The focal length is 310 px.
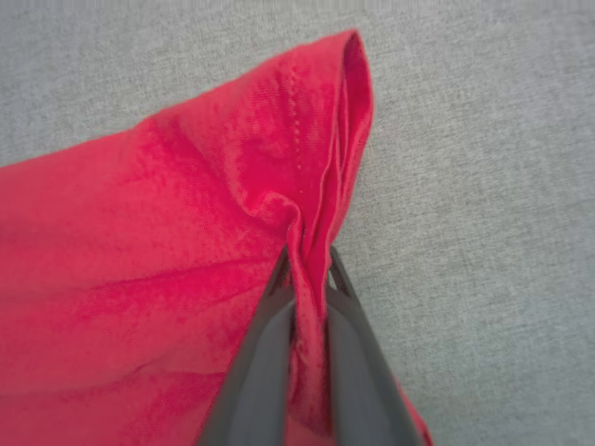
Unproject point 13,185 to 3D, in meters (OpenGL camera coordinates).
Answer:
(-0.115, 0.015, -0.119)

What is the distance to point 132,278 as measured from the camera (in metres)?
0.113

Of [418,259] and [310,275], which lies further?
[418,259]

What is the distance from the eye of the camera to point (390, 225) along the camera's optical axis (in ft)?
0.390

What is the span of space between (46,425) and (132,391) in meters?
0.039

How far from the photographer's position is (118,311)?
11.4 cm

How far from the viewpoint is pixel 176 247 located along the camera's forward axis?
11.3 cm

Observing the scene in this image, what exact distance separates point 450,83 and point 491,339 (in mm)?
102

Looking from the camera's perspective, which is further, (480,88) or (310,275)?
(480,88)

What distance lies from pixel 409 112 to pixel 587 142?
0.238 ft

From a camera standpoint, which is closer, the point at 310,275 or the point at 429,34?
the point at 310,275

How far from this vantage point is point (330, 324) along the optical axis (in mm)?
72

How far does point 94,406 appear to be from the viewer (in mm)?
113

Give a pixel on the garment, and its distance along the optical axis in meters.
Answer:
(149, 247), 0.114 meters

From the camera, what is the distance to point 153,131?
0.118 m

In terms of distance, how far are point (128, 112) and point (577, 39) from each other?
0.194 metres

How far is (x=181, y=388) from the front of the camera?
11.3 centimetres

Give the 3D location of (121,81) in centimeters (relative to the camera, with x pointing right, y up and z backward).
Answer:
(-7.7, 6.2, -13.1)
